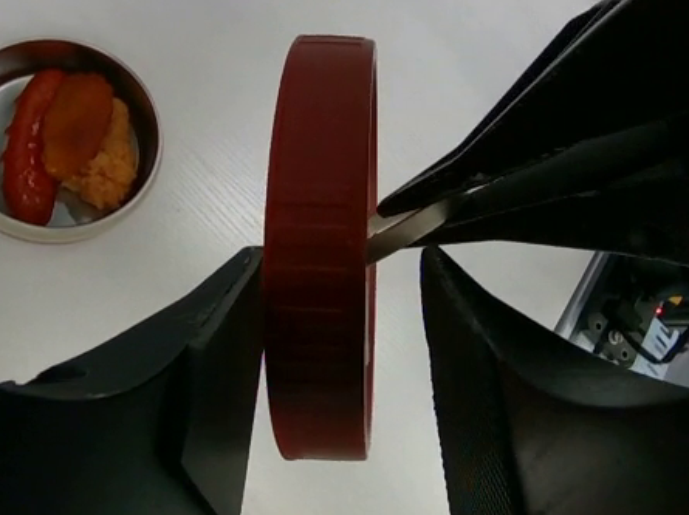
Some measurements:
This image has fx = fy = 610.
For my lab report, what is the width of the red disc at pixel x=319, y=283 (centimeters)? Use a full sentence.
A gripper closing on the red disc at pixel x=319, y=283 needs an opening of about 2 cm.
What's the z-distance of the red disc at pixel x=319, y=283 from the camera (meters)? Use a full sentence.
The red disc at pixel x=319, y=283 has a depth from the camera of 0.12 m.
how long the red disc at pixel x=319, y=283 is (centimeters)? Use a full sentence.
Tip to tip, the red disc at pixel x=319, y=283 measures about 10 cm.
